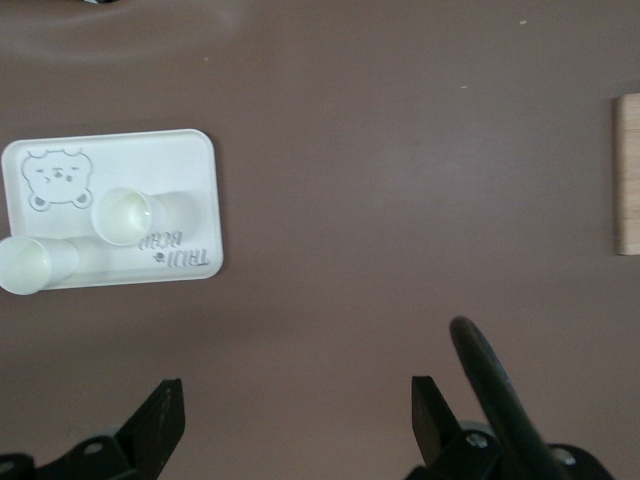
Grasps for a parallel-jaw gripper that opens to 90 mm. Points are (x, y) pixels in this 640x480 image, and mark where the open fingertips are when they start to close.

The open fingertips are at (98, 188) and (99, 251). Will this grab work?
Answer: No

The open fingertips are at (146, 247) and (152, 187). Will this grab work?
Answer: Yes

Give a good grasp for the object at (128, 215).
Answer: [[128, 184], [130, 246]]

